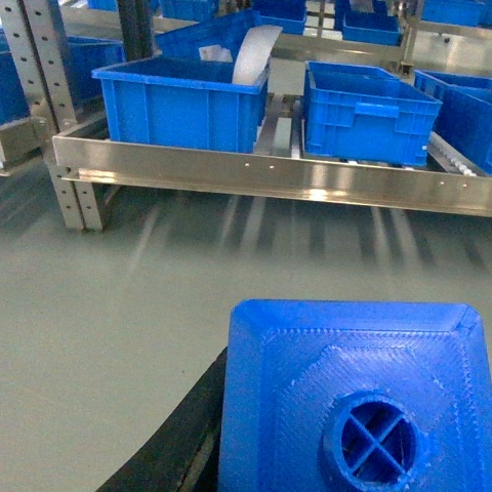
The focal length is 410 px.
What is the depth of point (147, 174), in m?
0.981
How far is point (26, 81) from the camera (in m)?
0.976
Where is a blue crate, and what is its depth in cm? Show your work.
Position in the image: (163, 101)
Edges: (103, 95), (260, 110)
Size in the image = √((260 − 103)² + (110 − 95)²) = 158 px
Real size ≈ 33.9 cm
Distance = focal length × real size / size in the image = 410 × 33.9 / 158 = 88.0 cm
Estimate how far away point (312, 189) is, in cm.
100.4
